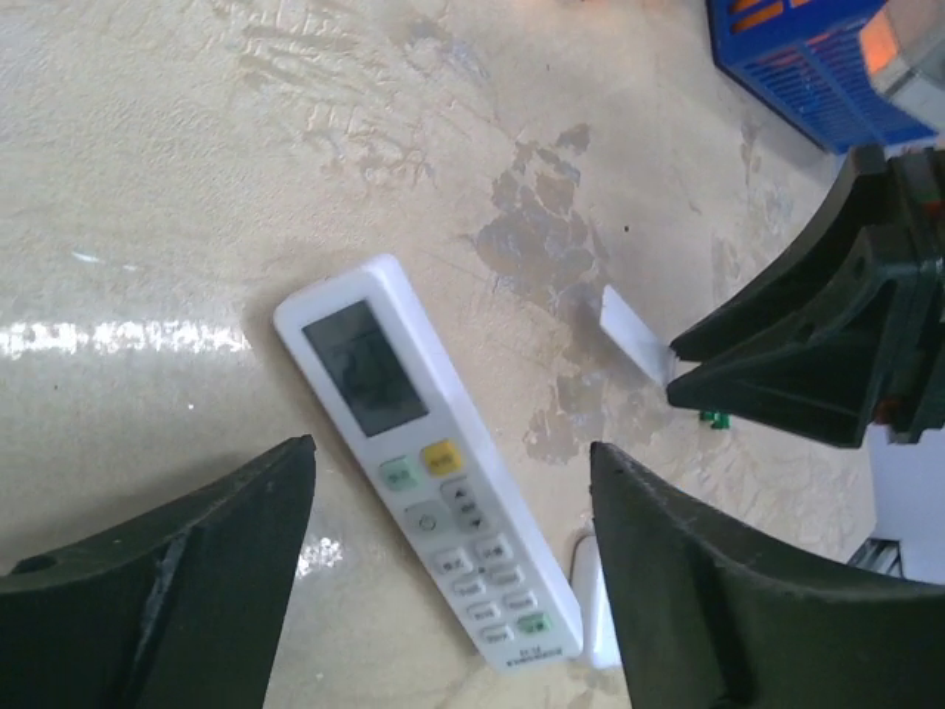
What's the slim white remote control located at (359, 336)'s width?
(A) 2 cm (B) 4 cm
B
